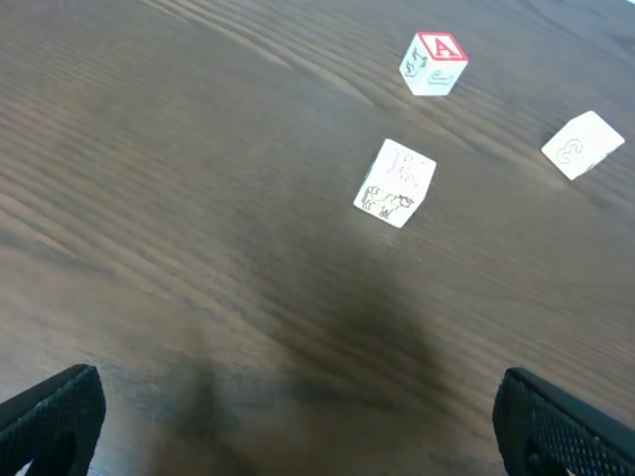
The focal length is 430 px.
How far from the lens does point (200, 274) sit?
19.9 cm

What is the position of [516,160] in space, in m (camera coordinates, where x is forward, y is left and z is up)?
(0.301, -0.136, 0.053)

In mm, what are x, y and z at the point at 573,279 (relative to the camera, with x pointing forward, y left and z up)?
(259, -150, -25)

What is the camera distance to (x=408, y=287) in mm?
225

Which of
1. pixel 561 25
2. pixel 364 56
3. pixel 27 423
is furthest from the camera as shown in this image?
pixel 561 25

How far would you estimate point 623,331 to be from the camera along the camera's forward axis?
249mm

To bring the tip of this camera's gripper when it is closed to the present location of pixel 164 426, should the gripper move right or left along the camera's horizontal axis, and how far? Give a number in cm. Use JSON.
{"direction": "left", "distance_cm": 5.4}

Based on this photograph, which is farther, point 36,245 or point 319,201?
point 319,201

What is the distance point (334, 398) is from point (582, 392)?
13.2 cm

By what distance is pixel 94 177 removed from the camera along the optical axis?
0.209 meters

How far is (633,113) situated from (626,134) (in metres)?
0.035

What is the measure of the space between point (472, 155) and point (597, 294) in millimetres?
112

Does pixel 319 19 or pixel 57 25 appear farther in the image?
pixel 319 19

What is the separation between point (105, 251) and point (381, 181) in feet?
0.452

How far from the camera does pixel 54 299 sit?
176mm

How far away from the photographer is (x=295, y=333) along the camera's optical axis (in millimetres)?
197

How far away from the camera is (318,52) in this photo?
0.306 metres

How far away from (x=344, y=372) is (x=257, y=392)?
40mm

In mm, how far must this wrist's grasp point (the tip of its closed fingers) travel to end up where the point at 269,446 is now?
91

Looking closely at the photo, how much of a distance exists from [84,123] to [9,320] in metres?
0.111

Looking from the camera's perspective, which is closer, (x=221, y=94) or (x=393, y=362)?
(x=393, y=362)

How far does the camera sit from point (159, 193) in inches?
8.44

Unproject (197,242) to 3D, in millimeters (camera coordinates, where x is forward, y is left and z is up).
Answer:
(206, 58, -2)

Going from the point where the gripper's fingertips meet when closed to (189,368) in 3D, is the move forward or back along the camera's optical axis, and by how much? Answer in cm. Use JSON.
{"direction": "forward", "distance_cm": 8.2}

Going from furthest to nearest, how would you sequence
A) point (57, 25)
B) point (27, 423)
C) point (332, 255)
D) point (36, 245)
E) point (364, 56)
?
point (364, 56), point (57, 25), point (332, 255), point (36, 245), point (27, 423)

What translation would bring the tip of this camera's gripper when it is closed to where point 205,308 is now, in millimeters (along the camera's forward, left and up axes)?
(96, 45, 2)

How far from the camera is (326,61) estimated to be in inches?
11.91
